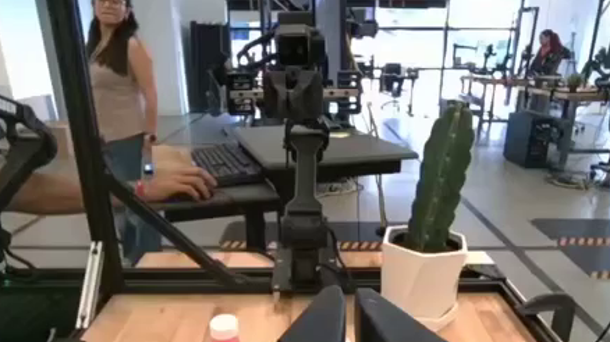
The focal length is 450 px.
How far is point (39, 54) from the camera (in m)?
5.12
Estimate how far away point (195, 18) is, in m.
5.47
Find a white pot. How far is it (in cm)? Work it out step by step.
Location: (419, 274)
Endpoints: (382, 274), (456, 282)
Apparent span = √((456 − 382)² + (282 − 274)²) = 74 px
True span ≈ 11.8 cm
Distance = focal length × true span / apparent span = 450 × 11.8 / 74 = 71.8 cm
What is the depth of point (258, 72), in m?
0.61
